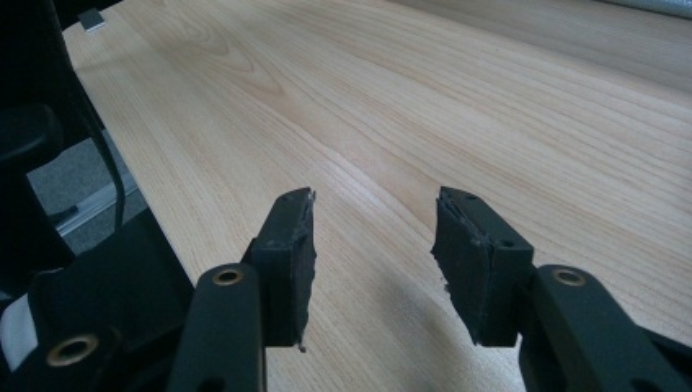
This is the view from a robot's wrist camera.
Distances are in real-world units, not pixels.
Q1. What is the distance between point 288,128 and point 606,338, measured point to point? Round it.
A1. 0.18 m

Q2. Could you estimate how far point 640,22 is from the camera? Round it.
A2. 0.20 m

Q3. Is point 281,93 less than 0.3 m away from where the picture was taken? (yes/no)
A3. Yes

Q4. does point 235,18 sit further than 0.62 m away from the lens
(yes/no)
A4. No

